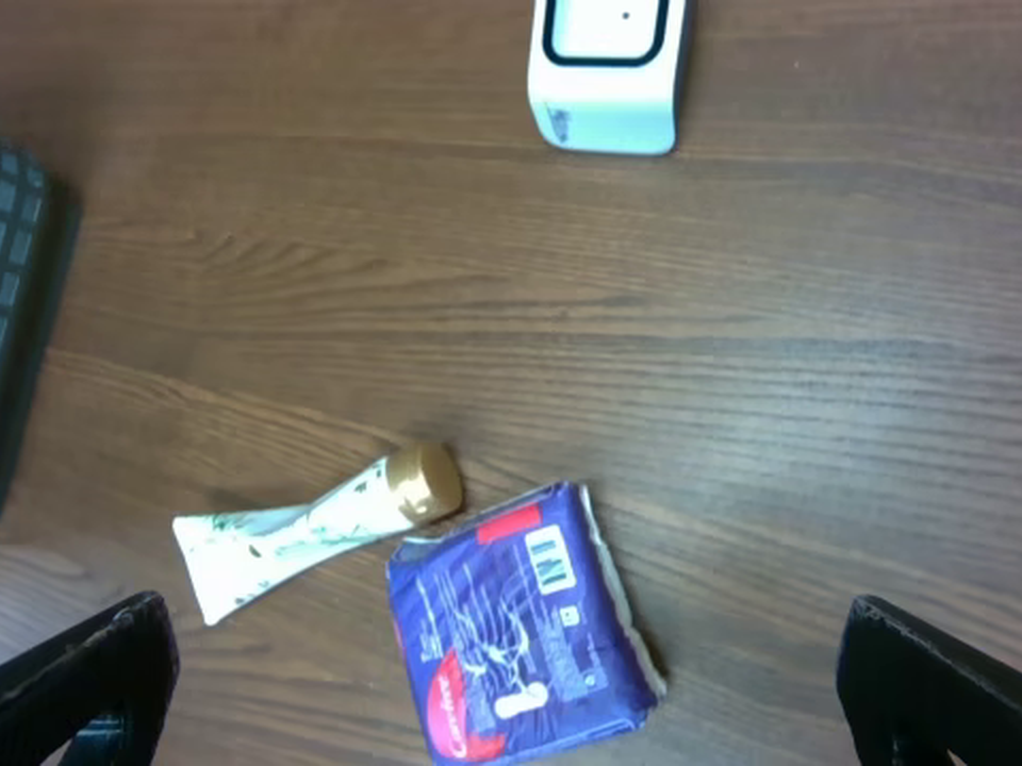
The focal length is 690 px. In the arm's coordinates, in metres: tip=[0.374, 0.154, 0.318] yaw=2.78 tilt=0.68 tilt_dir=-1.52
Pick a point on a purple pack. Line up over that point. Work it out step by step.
Purple pack: at (535, 679)
Where the gripper would land: (680, 538)
Offset right in the image ~ -0.071 m
Offset up in the image ~ -0.071 m
Image right, in the arm's axes = (cos(yaw), sin(yaw)) = (cos(2.78), sin(2.78)) = (-0.935, 0.354)
Image up, in the arm's axes = (-sin(yaw), cos(yaw)) = (-0.354, -0.935)
Move = offset right * image right + offset up * image up = -0.071 * (-0.935, 0.354) + (-0.071) * (-0.354, -0.935) = (0.092, 0.041) m
Target = tip + move = (0.374, 0.154) + (0.092, 0.041) = (0.466, 0.195) m
Distance to move = sqrt(0.092**2 + 0.041**2) = 0.101 m
Lined up already (within 0.02 m)? 0.101 >= 0.02, so no
